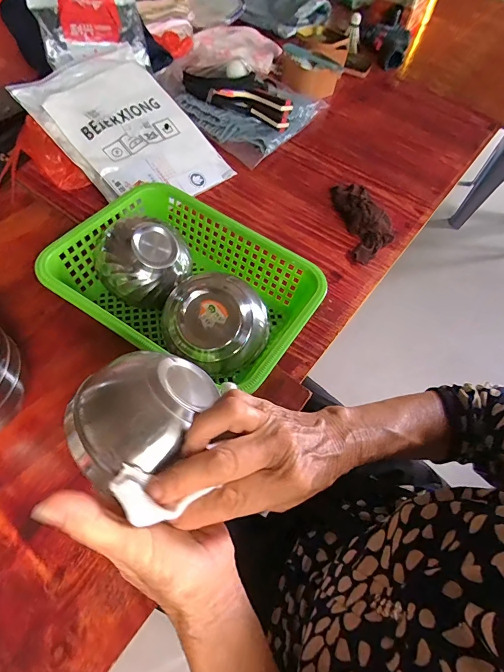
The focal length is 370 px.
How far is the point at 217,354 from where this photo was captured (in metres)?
0.403

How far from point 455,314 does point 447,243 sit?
1.289 feet

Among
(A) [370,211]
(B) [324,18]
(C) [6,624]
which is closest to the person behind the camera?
(C) [6,624]

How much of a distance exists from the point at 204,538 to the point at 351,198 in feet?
1.926

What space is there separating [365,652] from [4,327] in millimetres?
500

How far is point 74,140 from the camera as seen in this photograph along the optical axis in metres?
0.598

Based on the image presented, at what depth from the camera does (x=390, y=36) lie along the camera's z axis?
101.3 cm

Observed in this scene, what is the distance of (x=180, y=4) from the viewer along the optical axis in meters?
0.891

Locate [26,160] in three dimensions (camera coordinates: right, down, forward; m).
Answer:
(-0.390, -0.303, 0.633)

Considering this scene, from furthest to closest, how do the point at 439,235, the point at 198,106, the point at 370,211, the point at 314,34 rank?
the point at 439,235 > the point at 314,34 > the point at 198,106 > the point at 370,211

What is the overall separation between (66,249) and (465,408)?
0.469m

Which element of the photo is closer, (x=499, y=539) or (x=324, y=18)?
(x=499, y=539)

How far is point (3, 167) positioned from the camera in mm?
604

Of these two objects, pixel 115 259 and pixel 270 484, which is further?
pixel 115 259

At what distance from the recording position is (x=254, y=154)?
698mm

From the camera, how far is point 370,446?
0.944 feet

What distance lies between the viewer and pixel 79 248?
0.462m

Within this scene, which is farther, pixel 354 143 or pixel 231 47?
pixel 231 47

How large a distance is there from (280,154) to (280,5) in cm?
66.6

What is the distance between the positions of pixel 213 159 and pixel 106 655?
68.5 centimetres

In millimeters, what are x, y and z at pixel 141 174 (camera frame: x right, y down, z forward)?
(-181, -265, 602)

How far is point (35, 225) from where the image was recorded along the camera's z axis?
559mm

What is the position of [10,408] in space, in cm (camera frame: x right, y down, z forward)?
(-26.0, 7.8, 39.5)
